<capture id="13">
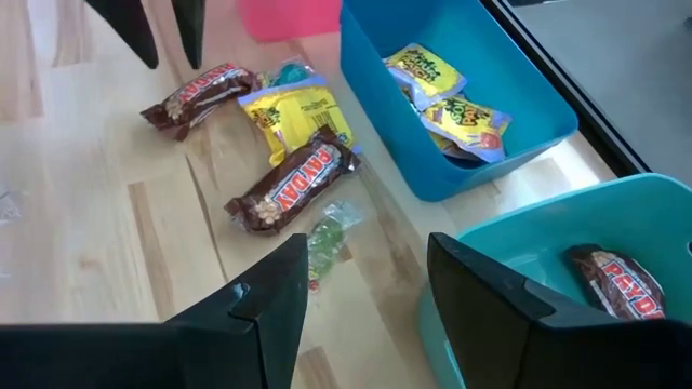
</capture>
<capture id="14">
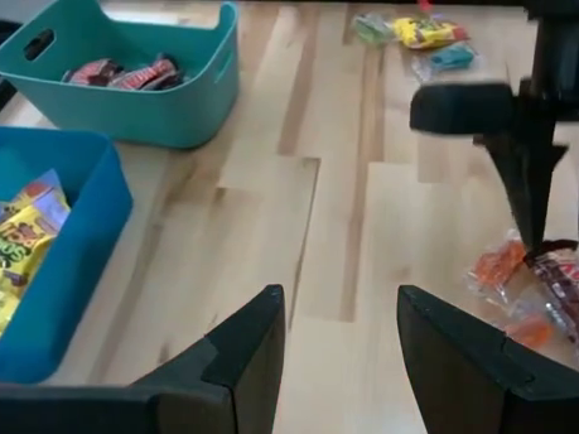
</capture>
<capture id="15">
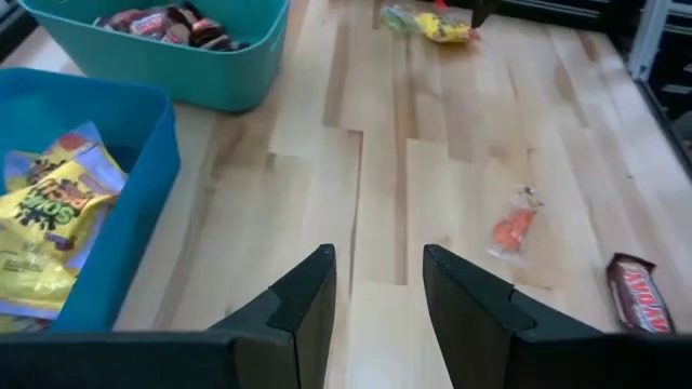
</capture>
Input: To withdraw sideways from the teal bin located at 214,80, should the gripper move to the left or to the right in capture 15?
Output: right
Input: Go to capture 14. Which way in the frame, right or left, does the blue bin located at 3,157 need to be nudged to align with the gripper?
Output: right
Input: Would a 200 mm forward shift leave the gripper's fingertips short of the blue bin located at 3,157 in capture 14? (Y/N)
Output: Y
